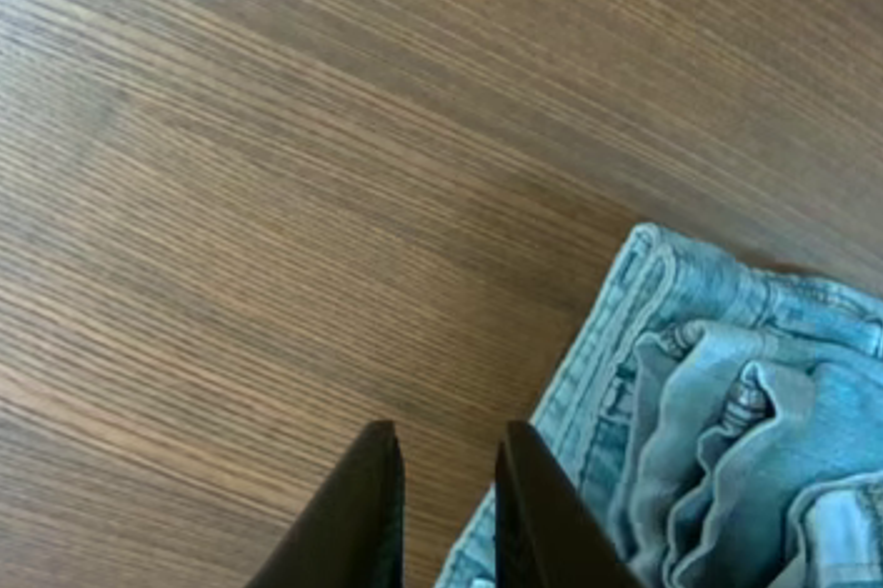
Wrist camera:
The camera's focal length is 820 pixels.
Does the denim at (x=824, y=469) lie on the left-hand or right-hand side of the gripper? right
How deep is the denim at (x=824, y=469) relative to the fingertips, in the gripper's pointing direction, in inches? 4.8
